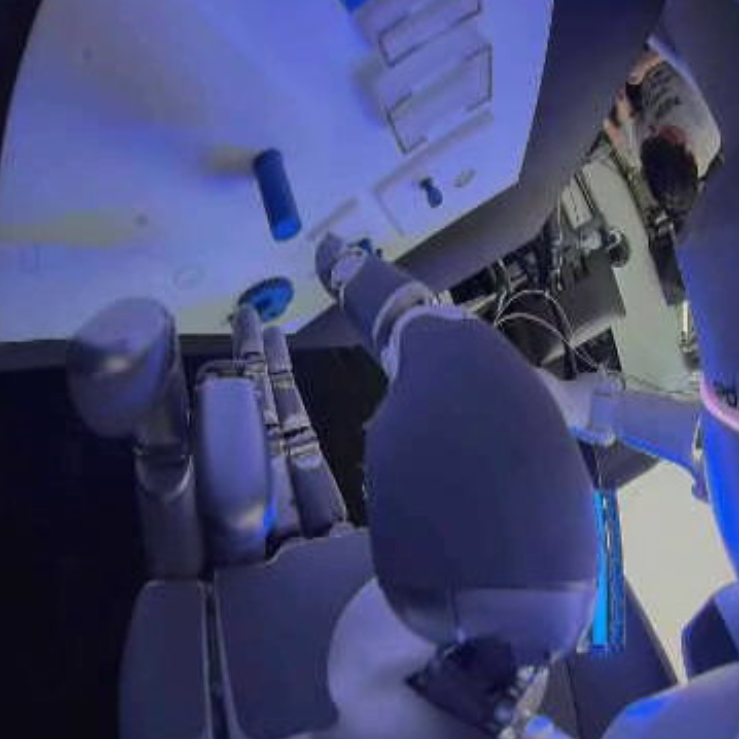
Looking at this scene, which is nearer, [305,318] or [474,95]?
[474,95]

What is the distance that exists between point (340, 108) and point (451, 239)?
1.045 feet

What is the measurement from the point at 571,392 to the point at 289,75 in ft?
1.715

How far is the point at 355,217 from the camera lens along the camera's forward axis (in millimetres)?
233

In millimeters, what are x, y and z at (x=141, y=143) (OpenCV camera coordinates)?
(-96, -78, 78)

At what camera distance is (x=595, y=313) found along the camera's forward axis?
4.196 ft

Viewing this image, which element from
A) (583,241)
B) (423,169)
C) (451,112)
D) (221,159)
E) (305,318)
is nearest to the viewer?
(221,159)

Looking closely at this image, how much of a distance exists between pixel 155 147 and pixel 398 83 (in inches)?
4.71

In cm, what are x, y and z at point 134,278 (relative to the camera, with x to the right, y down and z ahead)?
(-16.3, -5.1, 14.7)

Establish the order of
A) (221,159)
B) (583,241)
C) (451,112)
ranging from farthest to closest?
1. (583,241)
2. (451,112)
3. (221,159)

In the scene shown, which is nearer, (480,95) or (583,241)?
(480,95)

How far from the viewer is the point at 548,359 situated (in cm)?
140.6

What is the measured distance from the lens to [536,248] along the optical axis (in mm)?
734

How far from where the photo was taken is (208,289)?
0.697ft

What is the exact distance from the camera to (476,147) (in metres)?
0.207

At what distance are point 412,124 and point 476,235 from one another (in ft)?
1.155

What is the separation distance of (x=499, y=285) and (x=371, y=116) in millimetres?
1558

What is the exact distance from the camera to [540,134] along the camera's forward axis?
0.226 metres

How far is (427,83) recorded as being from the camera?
118 millimetres

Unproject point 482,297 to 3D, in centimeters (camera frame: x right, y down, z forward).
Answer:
(77.9, -39.5, 179.3)

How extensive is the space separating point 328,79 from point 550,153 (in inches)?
12.55

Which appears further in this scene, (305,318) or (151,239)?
(305,318)

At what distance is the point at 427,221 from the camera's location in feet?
1.002
